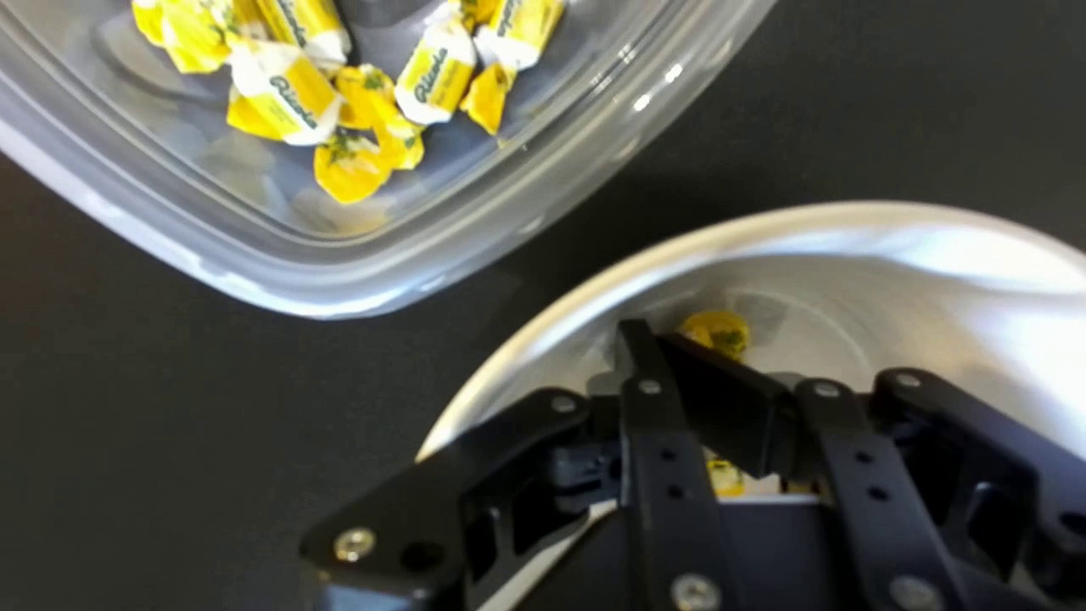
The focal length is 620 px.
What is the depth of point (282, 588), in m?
0.078
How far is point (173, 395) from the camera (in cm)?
19.2
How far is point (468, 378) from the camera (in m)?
0.192
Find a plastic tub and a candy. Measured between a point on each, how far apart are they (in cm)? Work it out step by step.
Plastic tub: at (205, 192), depth ≈ 12.8 cm
Candy: at (292, 96), depth ≈ 14.4 cm
Gap across the image ≈ 2.8 cm
Depth gap = 14.4 − 12.8 = 1.6 cm
Total distance = √(gap across the image² + depth gap²) = √(2.8² + 1.6²) = 3.2 cm
